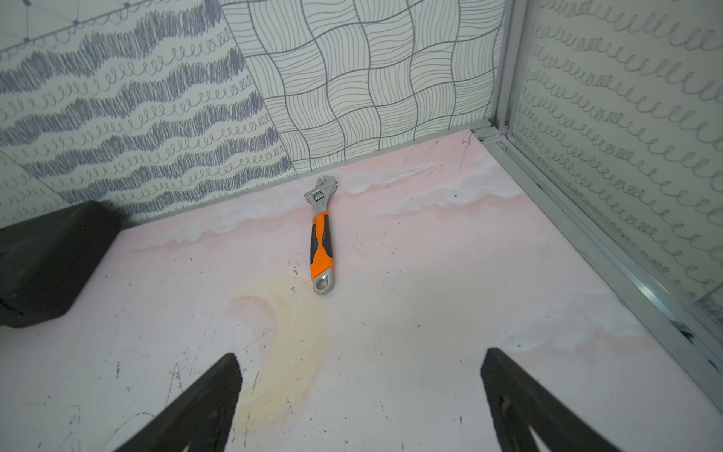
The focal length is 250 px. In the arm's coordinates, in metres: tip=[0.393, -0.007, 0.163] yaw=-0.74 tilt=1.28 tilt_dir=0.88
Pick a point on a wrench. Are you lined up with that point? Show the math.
Wrench: at (322, 235)
Going straight down, the gripper lands at: (392, 439)
Error right in the picture: about -0.073 m
Error up in the picture: about 0.196 m
Picture right, in the arm's axes = (cos(yaw), sin(yaw)) = (cos(-0.74), sin(-0.74)) = (0.738, -0.674)
Picture up, in the arm's axes = (-sin(yaw), cos(yaw)) = (0.674, 0.738)
Move = error right * picture right + error up * picture up = -0.073 * (0.738, -0.674) + 0.196 * (0.674, 0.738) = (0.078, 0.194) m
Target = tip + move = (0.393, -0.007) + (0.078, 0.194) = (0.471, 0.187) m
Length of the move = sqrt(0.078^2 + 0.194^2) = 0.209 m
Lined up (within 0.02 m)? 0.209 >= 0.02, so no
